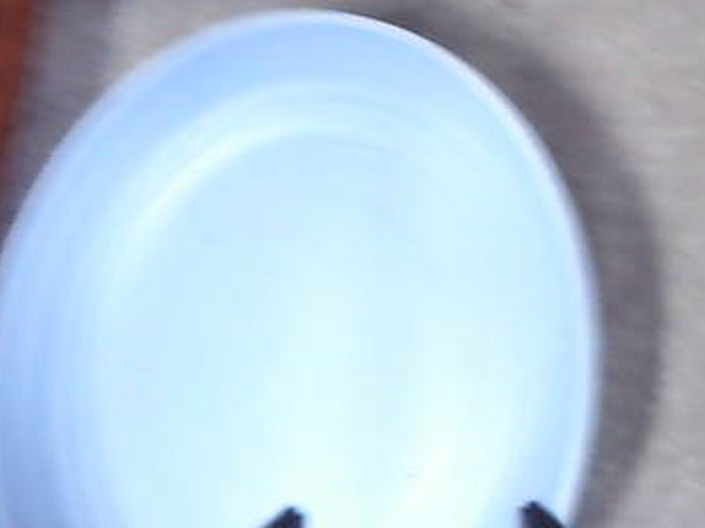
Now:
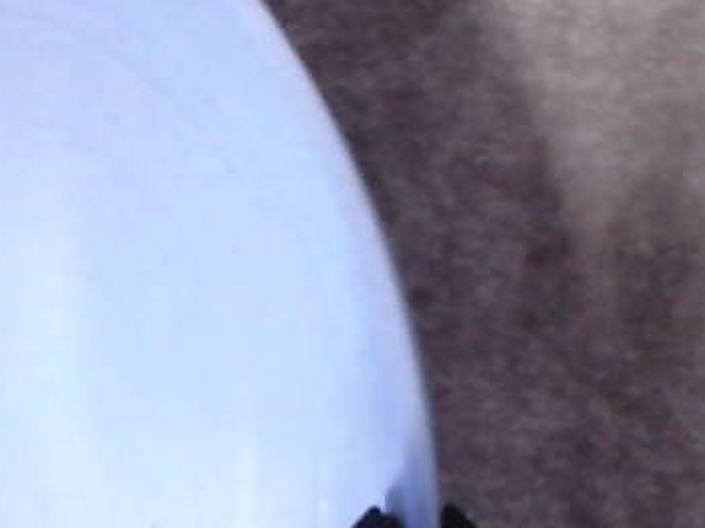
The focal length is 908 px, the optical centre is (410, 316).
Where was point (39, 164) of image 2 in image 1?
[340, 223]
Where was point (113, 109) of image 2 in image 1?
[390, 192]
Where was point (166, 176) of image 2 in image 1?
[418, 226]
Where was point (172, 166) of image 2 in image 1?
[422, 221]
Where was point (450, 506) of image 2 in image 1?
on the gripper
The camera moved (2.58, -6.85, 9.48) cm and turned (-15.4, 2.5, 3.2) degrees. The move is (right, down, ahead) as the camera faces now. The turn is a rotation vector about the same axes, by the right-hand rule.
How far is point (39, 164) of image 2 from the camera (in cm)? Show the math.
In image 1: (340, 223)
Lens distortion: small
Corrected for the turn = (340, 223) rotated by (15.4, -2.5, -3.2) degrees = (281, -32)
Shift in x = 281 - 39 = 242 px
Pixels from centre = 281 - 410 = -129 px
Depth = (focal length * move right - pixels from centre * move ahead) / shift = (908 * 2.58 - (-129) * 9.48) / 242 = (2342.64 - (-1222.92)) / 242 = 3565.56 / 242 = 14.7 cm
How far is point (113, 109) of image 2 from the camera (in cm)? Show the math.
In image 1: (390, 192)
Lens distortion: small
Corrected for the turn = (390, 192) rotated by (15.4, -2.5, -3.2) degrees = (332, -71)
Shift in x = 332 - 113 = 219 px
Pixels from centre = 332 - 410 = -78 px
Depth = (focal length * move right - pixels from centre * move ahead) / shift = (908 * 2.58 - (-78) * 9.48) / 219 = (2342.64 - (-739.44)) / 219 = 3082.08 / 219 = 14.1 cm
